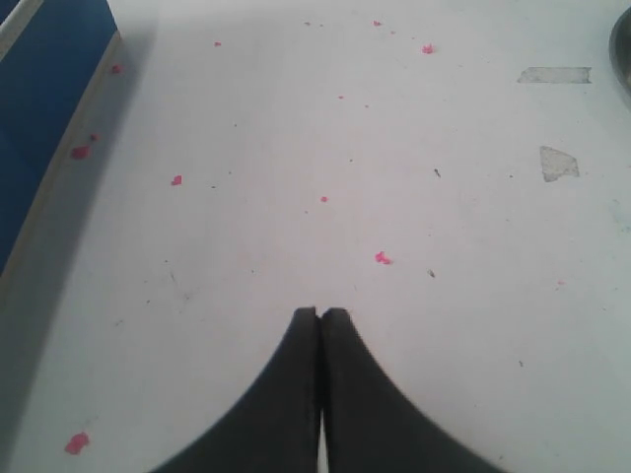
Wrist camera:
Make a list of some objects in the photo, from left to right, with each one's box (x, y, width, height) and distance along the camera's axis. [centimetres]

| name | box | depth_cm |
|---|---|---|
| blue box | [0, 0, 117, 271] | 31.0 |
| gray tape piece | [518, 67, 74, 17] | 35.3 |
| gray tape piece | [540, 146, 40, 36] | 29.3 |
| dark round metal object | [609, 8, 22, 87] | 35.2 |

